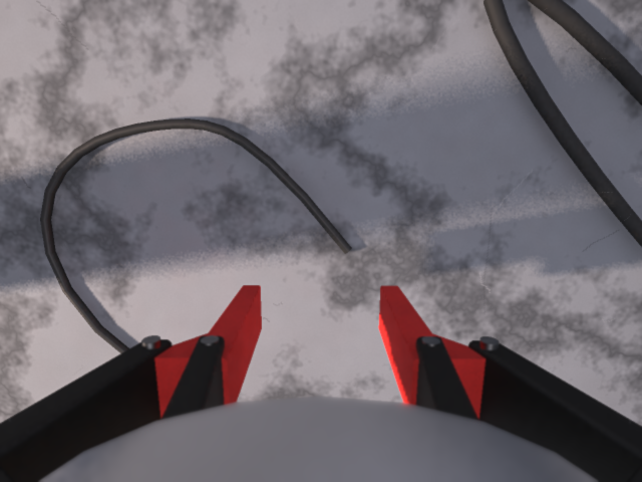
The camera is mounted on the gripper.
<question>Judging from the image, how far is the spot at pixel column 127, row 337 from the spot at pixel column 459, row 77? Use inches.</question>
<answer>About 8.0 in</answer>
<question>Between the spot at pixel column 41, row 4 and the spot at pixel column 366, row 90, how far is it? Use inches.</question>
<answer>About 5.7 in</answer>
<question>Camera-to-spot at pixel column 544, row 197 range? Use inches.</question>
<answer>About 7.0 in</answer>
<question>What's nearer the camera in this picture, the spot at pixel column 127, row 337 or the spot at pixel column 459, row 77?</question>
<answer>The spot at pixel column 459, row 77</answer>
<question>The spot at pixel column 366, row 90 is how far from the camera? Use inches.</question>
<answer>About 6.6 in</answer>
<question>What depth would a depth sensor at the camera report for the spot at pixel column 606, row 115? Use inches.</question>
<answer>About 6.7 in</answer>
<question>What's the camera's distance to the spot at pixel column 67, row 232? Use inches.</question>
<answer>About 7.3 in</answer>
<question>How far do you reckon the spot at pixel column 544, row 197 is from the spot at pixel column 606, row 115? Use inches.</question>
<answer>About 1.7 in</answer>
